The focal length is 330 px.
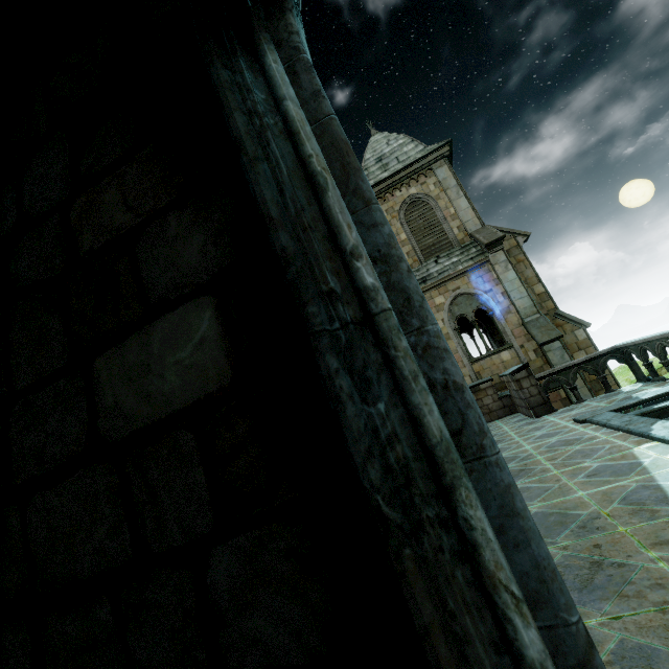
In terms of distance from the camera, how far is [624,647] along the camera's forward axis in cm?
212

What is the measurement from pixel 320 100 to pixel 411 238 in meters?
17.3

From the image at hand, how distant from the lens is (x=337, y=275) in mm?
847

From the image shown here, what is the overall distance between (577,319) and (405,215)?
9.42 m

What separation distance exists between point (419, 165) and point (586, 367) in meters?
12.6

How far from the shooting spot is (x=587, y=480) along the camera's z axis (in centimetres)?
475

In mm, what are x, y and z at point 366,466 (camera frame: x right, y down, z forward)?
(65, 268, 677)

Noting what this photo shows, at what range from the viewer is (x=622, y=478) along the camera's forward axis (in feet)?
14.5

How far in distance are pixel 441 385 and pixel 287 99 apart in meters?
0.90

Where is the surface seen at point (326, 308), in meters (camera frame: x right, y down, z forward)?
(-0.02, -0.06, 0.81)

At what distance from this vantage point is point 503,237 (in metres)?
14.5

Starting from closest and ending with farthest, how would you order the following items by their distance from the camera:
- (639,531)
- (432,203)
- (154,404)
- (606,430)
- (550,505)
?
1. (154,404)
2. (639,531)
3. (550,505)
4. (606,430)
5. (432,203)

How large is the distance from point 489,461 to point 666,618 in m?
2.81

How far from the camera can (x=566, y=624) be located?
69 centimetres

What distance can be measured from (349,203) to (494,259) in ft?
53.0

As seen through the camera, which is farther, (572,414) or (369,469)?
(572,414)

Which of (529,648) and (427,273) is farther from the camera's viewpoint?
(427,273)

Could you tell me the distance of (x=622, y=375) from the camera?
62.4 feet

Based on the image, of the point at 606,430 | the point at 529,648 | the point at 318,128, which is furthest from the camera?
the point at 606,430

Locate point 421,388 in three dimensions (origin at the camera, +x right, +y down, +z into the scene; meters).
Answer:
(0.19, 0.12, 0.73)

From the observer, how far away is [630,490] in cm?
400

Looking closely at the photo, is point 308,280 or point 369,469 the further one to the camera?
point 308,280

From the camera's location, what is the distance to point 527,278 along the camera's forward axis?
1527cm
